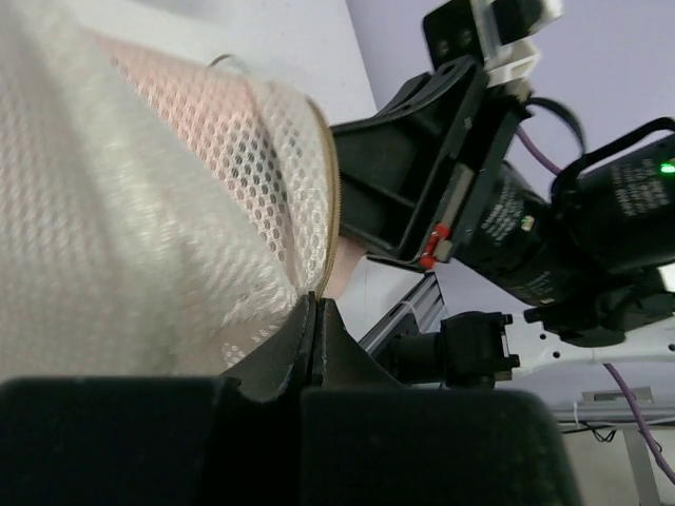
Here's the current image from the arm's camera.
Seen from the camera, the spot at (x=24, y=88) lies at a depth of 0.139 m.
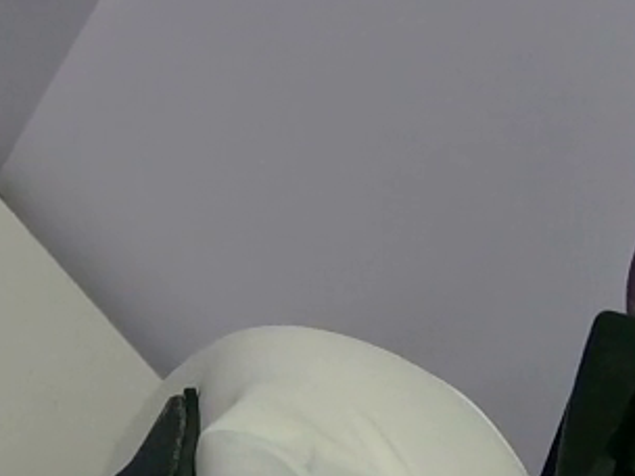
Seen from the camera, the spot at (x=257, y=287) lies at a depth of 0.830 m.
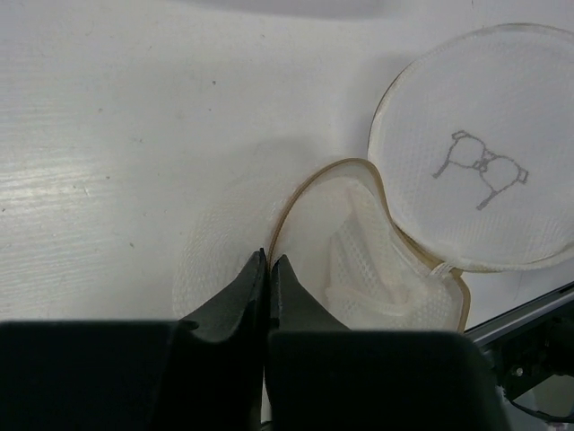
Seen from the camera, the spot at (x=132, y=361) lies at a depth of 0.032 m.
